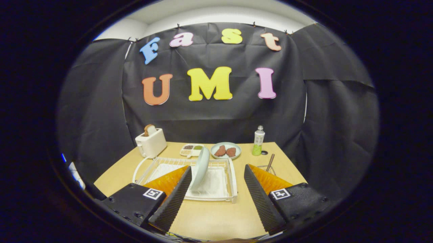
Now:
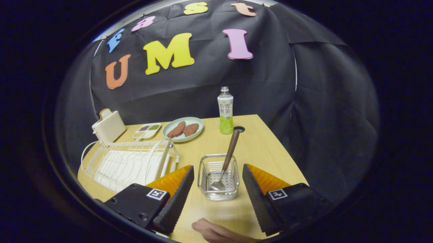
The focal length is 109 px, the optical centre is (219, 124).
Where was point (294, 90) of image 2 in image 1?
[303, 122]
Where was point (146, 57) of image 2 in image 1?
[190, 83]
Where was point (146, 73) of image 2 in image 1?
[190, 99]
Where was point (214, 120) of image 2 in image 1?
[246, 146]
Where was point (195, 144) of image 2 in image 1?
[237, 162]
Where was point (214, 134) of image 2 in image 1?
[248, 156]
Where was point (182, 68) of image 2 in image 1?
[222, 101]
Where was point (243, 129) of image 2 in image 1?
[266, 153]
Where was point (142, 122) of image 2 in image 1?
[181, 141]
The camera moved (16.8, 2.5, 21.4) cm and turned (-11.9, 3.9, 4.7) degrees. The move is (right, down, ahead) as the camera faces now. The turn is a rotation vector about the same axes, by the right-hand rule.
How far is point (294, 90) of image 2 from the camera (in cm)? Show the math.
In image 1: (303, 122)
Lens distortion: too large to triangulate
Depth ≈ 62.8 cm
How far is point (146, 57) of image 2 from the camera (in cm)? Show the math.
In image 1: (190, 83)
Lens distortion: too large to triangulate
Depth ≈ 44.4 cm
